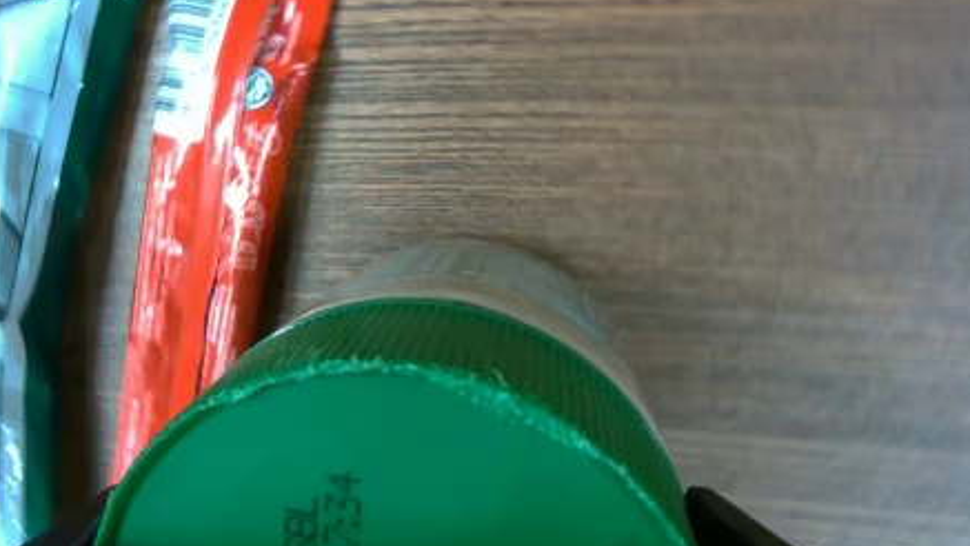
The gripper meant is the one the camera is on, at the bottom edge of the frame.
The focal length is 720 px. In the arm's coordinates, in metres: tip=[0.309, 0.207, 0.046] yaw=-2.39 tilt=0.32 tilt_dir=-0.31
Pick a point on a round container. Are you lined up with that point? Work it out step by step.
Round container: pixel (405, 502)
Where the gripper would land: (408, 524)
Error right in the image ≈ 0.003 m
Error up in the image ≈ 0.016 m
Image right, in the arm's axes = (cos(yaw), sin(yaw)) = (cos(-2.39), sin(-2.39)) = (-0.731, -0.683)
Image up, in the arm's axes = (-sin(yaw), cos(yaw)) = (0.683, -0.731)
Move = error right · image right + error up · image up = 0.003 · (-0.731, -0.683) + 0.016 · (0.683, -0.731) = (0.009, -0.014) m
Goal = tip + move = (0.309, 0.207) + (0.009, -0.014) = (0.318, 0.193) m
Distance to move = √(0.009² + (-0.014)²) = 0.017 m
Lined up (within 0.02 m)? 0.017 < 0.02, so yes
